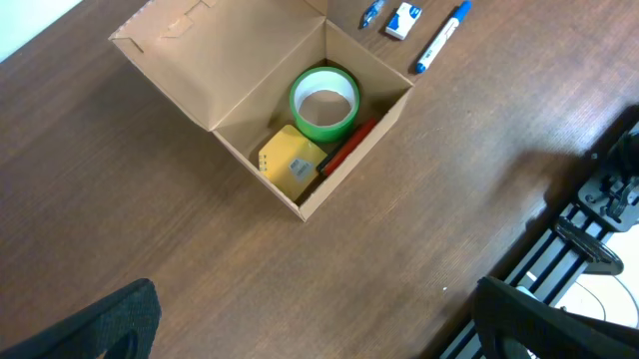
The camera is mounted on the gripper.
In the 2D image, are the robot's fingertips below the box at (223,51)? Yes.
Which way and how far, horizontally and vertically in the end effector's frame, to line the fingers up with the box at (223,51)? Left 11.3 centimeters; up 4.1 centimeters.
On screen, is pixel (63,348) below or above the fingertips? Below.
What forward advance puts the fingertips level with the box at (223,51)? 33.3 centimeters.
